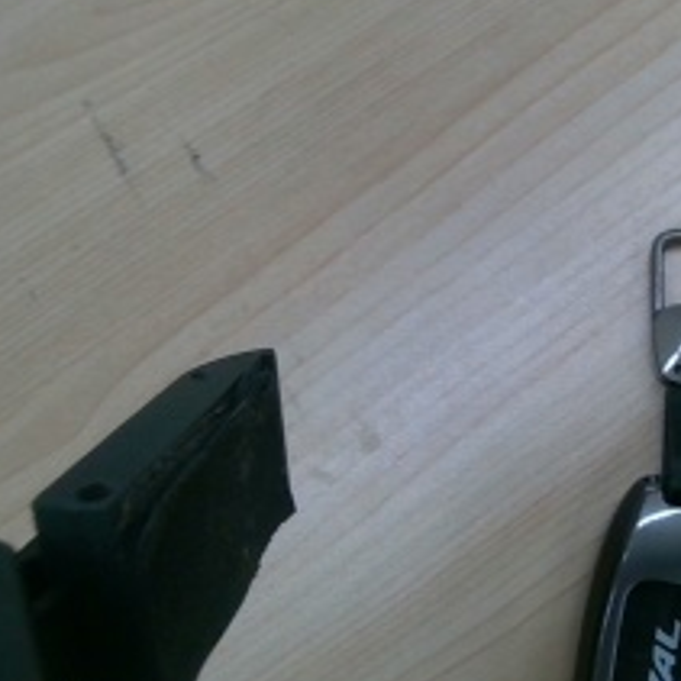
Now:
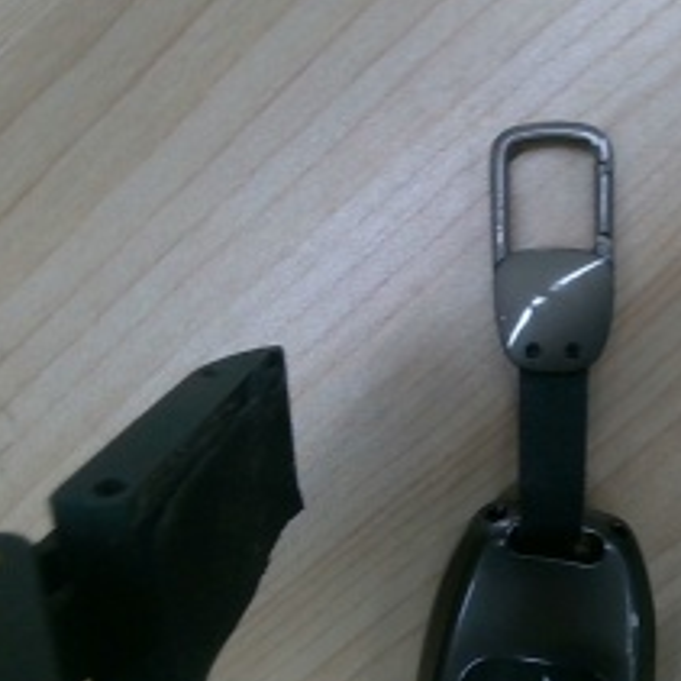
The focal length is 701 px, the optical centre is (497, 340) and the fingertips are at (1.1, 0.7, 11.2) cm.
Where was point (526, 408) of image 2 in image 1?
[671, 414]
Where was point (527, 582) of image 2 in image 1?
[675, 526]
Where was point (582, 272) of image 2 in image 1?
out of view
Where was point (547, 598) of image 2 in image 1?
out of view
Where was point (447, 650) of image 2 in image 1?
[613, 576]
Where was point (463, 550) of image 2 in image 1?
[626, 504]
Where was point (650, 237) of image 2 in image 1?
out of view
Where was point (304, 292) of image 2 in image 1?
[518, 330]
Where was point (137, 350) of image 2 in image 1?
[396, 363]
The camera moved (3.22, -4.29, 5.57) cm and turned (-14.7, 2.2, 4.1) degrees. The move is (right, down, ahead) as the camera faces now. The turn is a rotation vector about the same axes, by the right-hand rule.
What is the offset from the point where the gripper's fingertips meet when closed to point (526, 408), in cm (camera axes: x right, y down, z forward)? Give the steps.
Match in image 1: (671, 414)
Lens distortion: small
With the camera's turn undone = (671, 414) rotated by (14.7, -2.2, -4.1) degrees = (642, 222)
Disparity in y = 222 − 408 = -186 px
Pixels from centre = 222 − 340 = -118 px
Depth = (focal length × move down − pixels from centre × move ahead) ÷ disparity = (701 × (-4.29) − (-118) × 5.57) ÷ (-186) = (-3007.29 − (-657.26)) ÷ (-186) = -2350.03 ÷ (-186) = 12.6 cm
Right of the camera = (x − centre x) × depth ÷ focal length = (526 − 497) × 12.6 ÷ 701 = 0.5 cm
Down from the camera = (y − centre y) × depth ÷ focal length = (408 − 340) × 12.6 ÷ 701 = 1.2 cm
Offset = (right, down, depth) − fingertips = (0.5, 1.2, 12.6) − (1.1, 0.7, 11.2) = (-0.6, 0.5, 1.4) cm
Between the fingers? maybe
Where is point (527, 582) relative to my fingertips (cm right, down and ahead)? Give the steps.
Match in image 1: (675, 526)
Lens distortion: small
With the camera's turn undone = (675, 526) rotated by (14.7, -2.2, -4.1) degrees = (647, 330)
Disparity in y = 330 − 582 = -252 px
Pixels from centre = 330 − 340 = -10 px
Depth = (focal length × move down − pixels from centre × move ahead) ÷ disparity = (701 × (-4.29) − (-10) × 5.57) ÷ (-252) = (-3007.29 − (-55.7)) ÷ (-252) = -2951.59 ÷ (-252) = 11.7 cm
Right of the camera = (x − centre x) × depth ÷ focal length = (527 − 497) × 11.7 ÷ 701 = 0.5 cm
Down from the camera = (y − centre y) × depth ÷ focal length = (582 − 340) × 11.7 ÷ 701 = 4.0 cm
Offset = (right, down, depth) − fingertips = (0.5, 4.0, 11.7) − (1.1, 0.7, 11.2) = (-0.6, 3.3, 0.5) cm
Between the fingers? no
